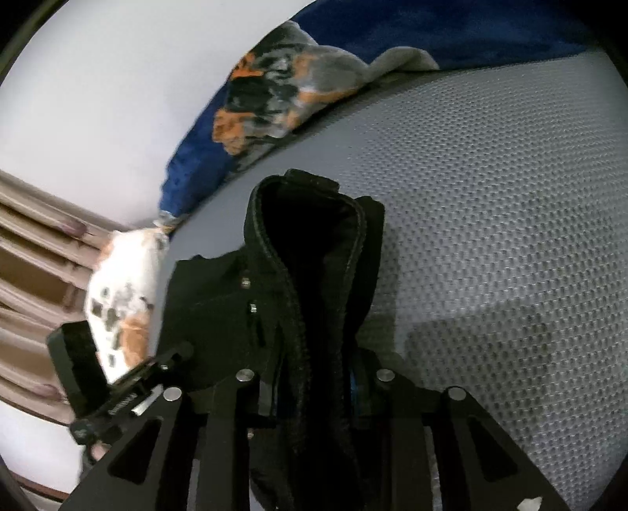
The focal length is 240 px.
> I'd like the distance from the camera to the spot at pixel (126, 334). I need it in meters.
Roughly 0.483 m.
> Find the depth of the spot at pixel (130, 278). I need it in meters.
0.529 m from the camera.
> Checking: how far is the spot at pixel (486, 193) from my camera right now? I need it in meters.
Depth: 0.115 m.
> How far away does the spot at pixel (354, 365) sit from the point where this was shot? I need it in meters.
It's roughly 0.083 m from the lens.
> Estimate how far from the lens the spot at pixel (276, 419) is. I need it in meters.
Its depth is about 0.066 m.
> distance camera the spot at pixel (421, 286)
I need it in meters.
The camera is 0.129 m from the spot at pixel (421, 286).
